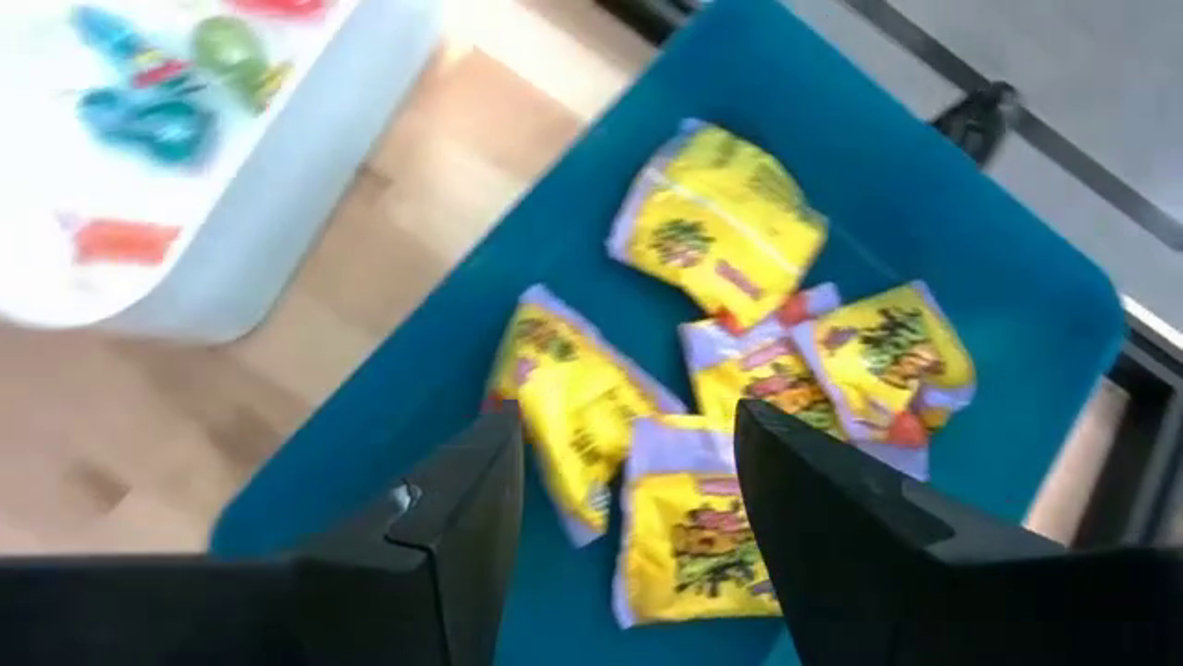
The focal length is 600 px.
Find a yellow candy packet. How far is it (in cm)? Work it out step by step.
Position in the image: (721, 230)
Endpoints: (638, 174), (804, 272)
Span in the image = √((804 − 638)² + (272 − 174)²) = 193 px
Physical span ≈ 8.1 cm
Distance = focal length × physical span / span in the image = 600 × 8.1 / 193 = 25.2 cm
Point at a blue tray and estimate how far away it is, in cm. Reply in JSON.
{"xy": [749, 73], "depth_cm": 23.8}
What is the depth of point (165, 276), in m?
0.149
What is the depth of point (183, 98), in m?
0.226
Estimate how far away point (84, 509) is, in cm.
20.5
